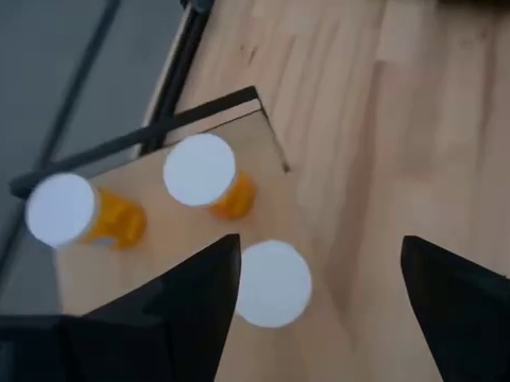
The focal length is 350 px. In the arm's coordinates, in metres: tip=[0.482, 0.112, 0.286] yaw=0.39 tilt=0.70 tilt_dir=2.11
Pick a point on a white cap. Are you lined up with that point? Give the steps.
White cap: at (274, 292)
Going straight down, the gripper lands at: (338, 299)
Gap right in the image ≈ -0.031 m
Gap up in the image ≈ -0.007 m (as if seen from straight overhead; perspective puts the point's pixel above the landing spot)
Image right, in the arm's axes = (cos(yaw), sin(yaw)) = (cos(0.39), sin(0.39)) = (0.925, 0.380)
Image up, in the arm's axes = (-sin(yaw), cos(yaw)) = (-0.380, 0.925)
Move = gap right × image right + gap up × image up = -0.031 × (0.925, 0.380) + (-0.007) × (-0.380, 0.925) = (-0.026, -0.018) m
New position = tip + move = (0.482, 0.112) + (-0.026, -0.018) = (0.456, 0.094) m
Length of the move = √((-0.026)² + (-0.018)²) = 0.032 m
Lined up (within 0.02 m)? 0.032 ≥ 0.02, so no
